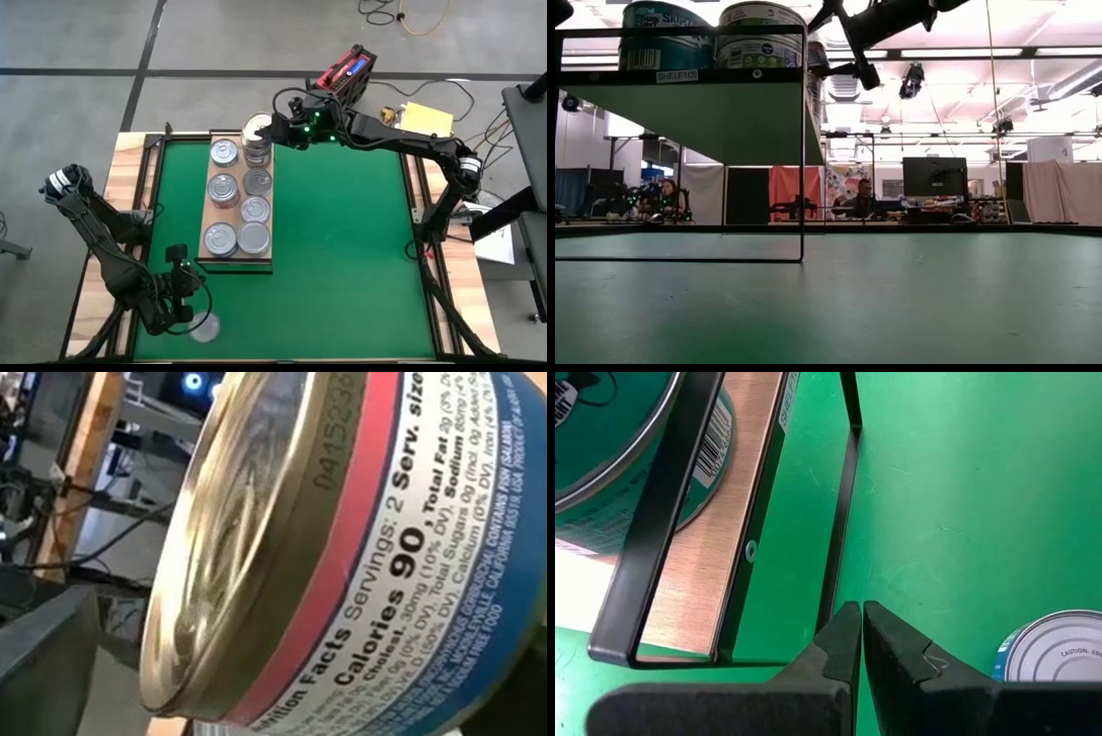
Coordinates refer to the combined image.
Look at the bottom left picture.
camera range to the tilted gold-lidded tin @ [361, 510] (centimetres)	6.7
gripper-frame in-plane fingertip move to the tilted gold-lidded tin @ [361, 510] (centimetres)	0.7 to the right; 3.3 up
